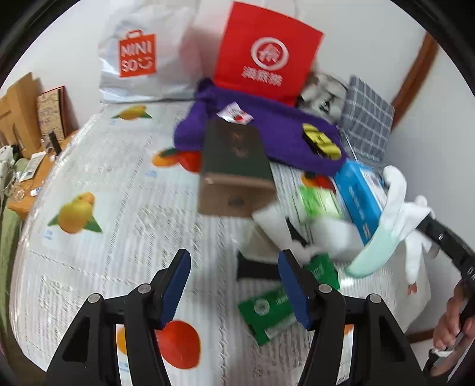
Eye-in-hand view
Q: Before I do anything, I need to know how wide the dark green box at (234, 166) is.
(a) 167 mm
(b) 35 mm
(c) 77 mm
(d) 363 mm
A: (c) 77 mm
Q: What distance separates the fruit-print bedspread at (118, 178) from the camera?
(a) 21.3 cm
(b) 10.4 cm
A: (a) 21.3 cm
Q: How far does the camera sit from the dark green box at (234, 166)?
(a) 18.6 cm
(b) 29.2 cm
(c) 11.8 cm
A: (a) 18.6 cm
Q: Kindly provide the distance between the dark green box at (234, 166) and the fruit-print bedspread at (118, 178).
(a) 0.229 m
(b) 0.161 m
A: (b) 0.161 m
